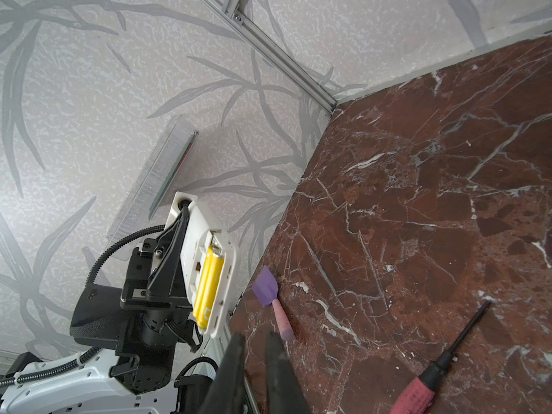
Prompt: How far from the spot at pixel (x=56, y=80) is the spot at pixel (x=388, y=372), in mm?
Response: about 838mm

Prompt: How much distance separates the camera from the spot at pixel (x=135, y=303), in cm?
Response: about 21.4cm

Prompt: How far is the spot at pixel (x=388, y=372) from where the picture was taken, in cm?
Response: about 31.7cm

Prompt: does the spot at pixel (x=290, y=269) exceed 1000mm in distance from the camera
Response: no

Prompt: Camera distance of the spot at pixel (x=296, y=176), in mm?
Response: about 804mm

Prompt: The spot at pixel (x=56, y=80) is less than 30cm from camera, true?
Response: no

